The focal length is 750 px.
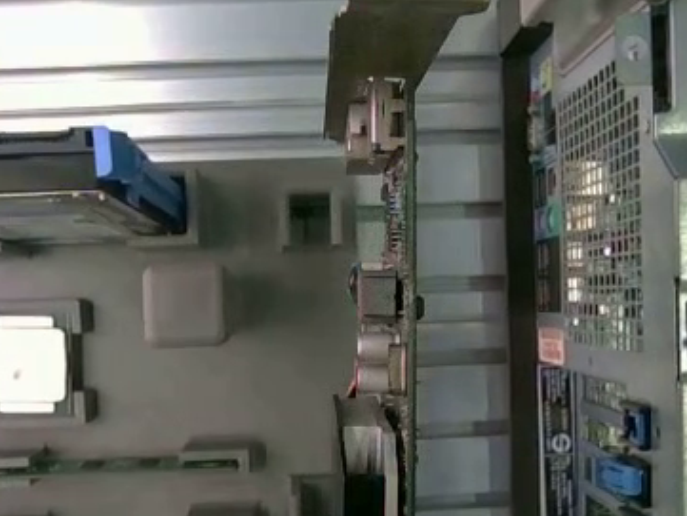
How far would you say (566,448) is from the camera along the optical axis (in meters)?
0.39

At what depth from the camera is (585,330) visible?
1.074 feet

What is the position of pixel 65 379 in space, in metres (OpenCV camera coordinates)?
(-0.141, 0.062, 0.376)

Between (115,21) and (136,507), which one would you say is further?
(115,21)

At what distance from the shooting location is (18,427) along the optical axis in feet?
1.23

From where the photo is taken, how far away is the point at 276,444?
39.7 centimetres

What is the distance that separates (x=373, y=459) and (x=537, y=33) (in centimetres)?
28.9

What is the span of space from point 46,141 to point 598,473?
0.771 ft

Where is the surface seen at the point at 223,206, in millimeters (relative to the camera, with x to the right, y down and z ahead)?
(-64, -27, 403)

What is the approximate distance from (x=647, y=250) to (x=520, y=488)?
0.580 ft

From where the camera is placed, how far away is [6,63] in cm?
41.1

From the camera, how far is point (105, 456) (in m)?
0.39

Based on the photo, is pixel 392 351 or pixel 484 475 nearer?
pixel 392 351

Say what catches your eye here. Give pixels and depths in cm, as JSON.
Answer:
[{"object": "gpu", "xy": [381, 416], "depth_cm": 14.5}]

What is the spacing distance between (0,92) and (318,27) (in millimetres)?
174

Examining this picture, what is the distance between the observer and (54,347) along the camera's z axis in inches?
14.82

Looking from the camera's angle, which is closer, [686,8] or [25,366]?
[686,8]

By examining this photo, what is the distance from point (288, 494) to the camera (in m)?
0.40
